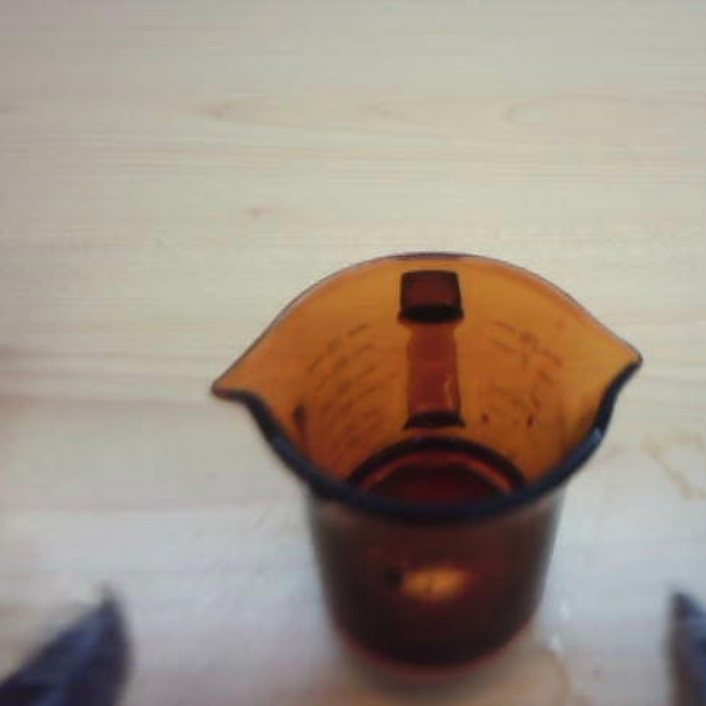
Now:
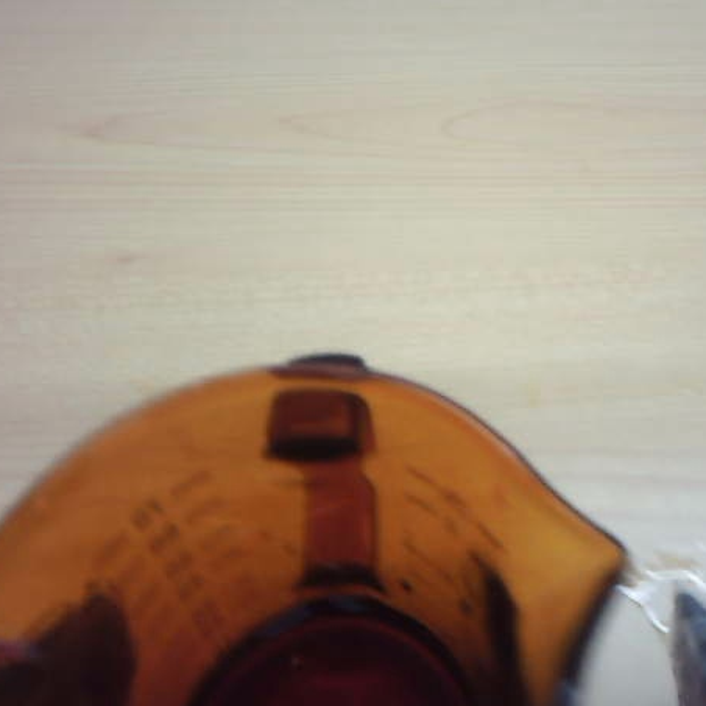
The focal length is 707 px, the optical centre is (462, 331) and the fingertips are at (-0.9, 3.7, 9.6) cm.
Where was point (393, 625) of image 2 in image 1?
[471, 455]
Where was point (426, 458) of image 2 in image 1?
[506, 312]
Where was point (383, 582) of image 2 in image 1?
[468, 419]
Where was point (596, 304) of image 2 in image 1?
[632, 256]
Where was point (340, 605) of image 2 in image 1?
[440, 442]
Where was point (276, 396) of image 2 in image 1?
[404, 275]
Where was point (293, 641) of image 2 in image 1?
[406, 465]
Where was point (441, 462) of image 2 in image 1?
[518, 312]
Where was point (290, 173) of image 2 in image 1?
[380, 150]
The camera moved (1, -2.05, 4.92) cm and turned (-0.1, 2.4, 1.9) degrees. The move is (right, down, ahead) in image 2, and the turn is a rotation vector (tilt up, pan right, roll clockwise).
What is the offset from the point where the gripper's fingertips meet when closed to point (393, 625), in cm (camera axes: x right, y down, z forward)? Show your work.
Same point in image 1: (471, 455)
Lens distortion: small
Without the rotation = (471, 455) rotated by (0.1, -2.4, -1.9) degrees = (445, 454)
Shift in y = 454 - 625 = -171 px
Pixels from centre = 454 - 331 = 123 px
Depth = (focal length * move down - pixels from centre * move ahead) / shift = (707 * (-2.05) - 123 * 4.92) / (-171) = (-1449.35 - 605.16) / (-171) = -2054.51 / (-171) = 12.0 cm
Right of the camera = (x - centre x) * depth / focal length = (393 - 462) * 12.0 / 707 = -1.2 cm
Down from the camera = (y - centre y) * depth / focal length = (625 - 331) * 12.0 / 707 = 5.0 cm
Offset = (right, down, depth) - fingertips = (-1.2, 5.0, 12.0) - (-0.9, 3.7, 9.6) = (-0.3, 1.3, 2.4) cm
Between the fingers? no
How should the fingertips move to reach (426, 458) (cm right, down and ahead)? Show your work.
Same point in image 1: (506, 312)
Lens distortion: small
Without the rotation = (506, 312) rotated by (0.1, -2.4, -1.9) degrees = (476, 310)
Shift in y = 310 - 458 = -148 px
Pixels from centre = 310 - 331 = -21 px
Depth = (focal length * move down - pixels from centre * move ahead) / shift = (707 * (-2.05) - (-21) * 4.92) / (-148) = (-1449.35 - (-103.32)) / (-148) = -1346.03 / (-148) = 9.1 cm
Right of the camera = (x - centre x) * depth / focal length = (426 - 462) * 9.1 / 707 = -0.5 cm
Down from the camera = (y - centre y) * depth / focal length = (458 - 331) * 9.1 / 707 = 1.6 cm
Offset = (right, down, depth) - fingertips = (-0.5, 1.6, 9.1) - (-0.9, 3.7, 9.6) = (0.4, -2.1, -0.5) cm
Between the fingers? no
